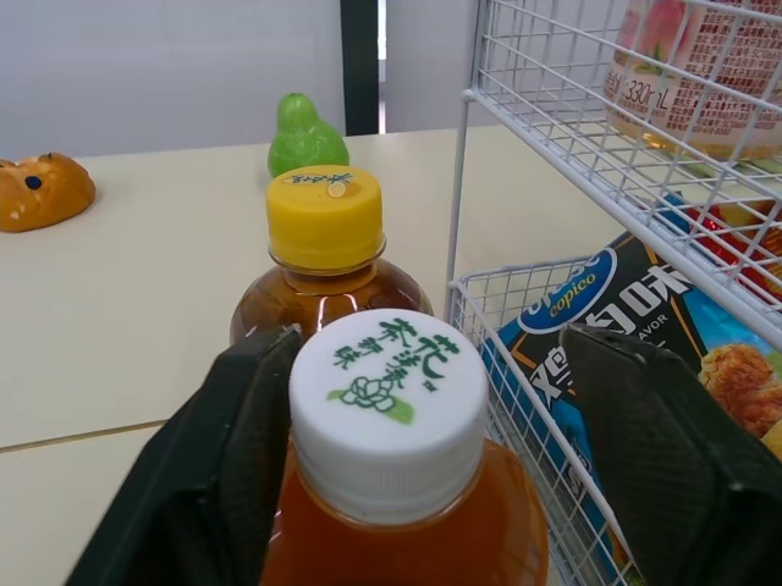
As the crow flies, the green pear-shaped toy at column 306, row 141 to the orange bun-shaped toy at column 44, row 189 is 22.0 centimetres.
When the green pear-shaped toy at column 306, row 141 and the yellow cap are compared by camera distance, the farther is the green pear-shaped toy.
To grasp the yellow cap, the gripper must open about 2.8 centimetres.
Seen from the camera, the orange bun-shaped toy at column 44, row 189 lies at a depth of 39.4 centimetres.
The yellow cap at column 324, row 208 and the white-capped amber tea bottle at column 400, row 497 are 7.0 centimetres apart.
